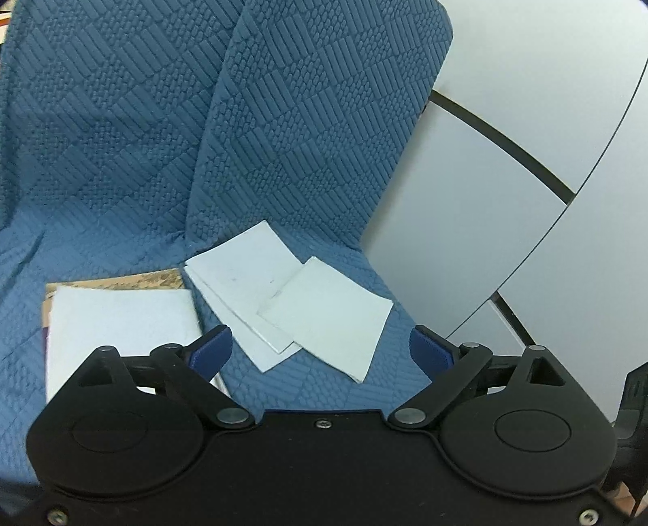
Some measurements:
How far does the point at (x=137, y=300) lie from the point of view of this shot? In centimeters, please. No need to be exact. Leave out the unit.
30

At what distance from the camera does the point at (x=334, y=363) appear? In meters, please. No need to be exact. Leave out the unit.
0.41

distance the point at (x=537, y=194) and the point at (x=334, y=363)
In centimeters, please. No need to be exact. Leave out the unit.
45

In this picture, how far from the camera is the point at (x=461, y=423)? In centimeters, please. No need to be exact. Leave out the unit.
6

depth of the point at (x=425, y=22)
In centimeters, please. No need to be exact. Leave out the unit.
37

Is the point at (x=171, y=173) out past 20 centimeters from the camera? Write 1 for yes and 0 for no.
1

